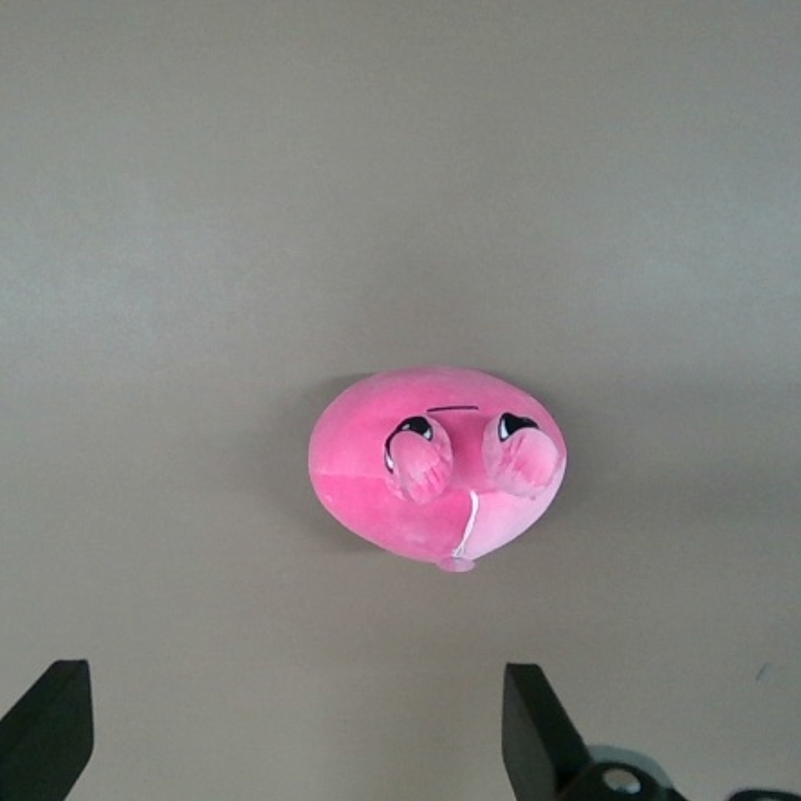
Query: right shift needed to reach the pink toy at pixel (437,460)?
Result: yes
Query: how far do I still have to push forward to be even with the pink toy at pixel (437,460)
Use a full sentence.
Result: The axial distance from the jaws to the pink toy at pixel (437,460) is 26.3 cm.
